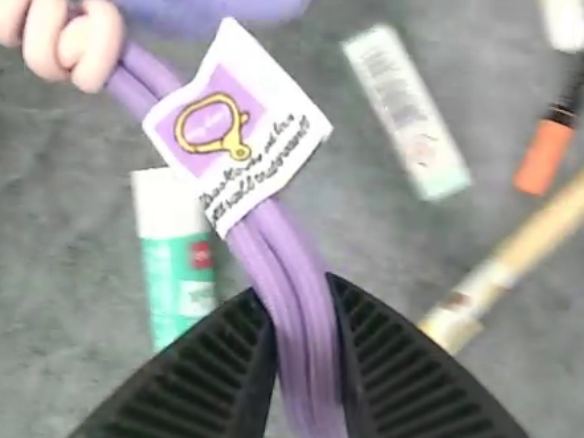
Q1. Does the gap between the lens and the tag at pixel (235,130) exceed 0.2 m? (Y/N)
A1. N

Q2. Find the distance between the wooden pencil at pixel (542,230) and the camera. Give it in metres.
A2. 0.20 m

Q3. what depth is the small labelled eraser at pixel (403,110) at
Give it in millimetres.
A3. 187 mm

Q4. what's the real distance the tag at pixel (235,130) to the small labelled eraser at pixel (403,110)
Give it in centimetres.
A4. 9 cm

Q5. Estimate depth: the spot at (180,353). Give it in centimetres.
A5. 10 cm

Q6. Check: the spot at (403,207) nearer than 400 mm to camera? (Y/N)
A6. Y

